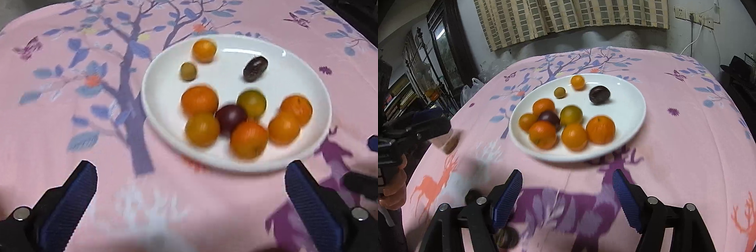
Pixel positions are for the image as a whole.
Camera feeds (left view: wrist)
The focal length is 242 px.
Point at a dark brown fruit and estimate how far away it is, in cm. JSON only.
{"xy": [255, 70], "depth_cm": 33.7}
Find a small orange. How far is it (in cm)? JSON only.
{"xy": [203, 49], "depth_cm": 36.4}
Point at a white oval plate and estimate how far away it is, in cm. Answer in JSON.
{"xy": [310, 90], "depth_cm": 32.6}
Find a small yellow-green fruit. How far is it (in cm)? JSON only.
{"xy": [189, 71], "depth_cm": 34.1}
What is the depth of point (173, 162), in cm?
25.6
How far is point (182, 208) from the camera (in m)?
0.221
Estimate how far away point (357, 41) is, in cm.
45.6
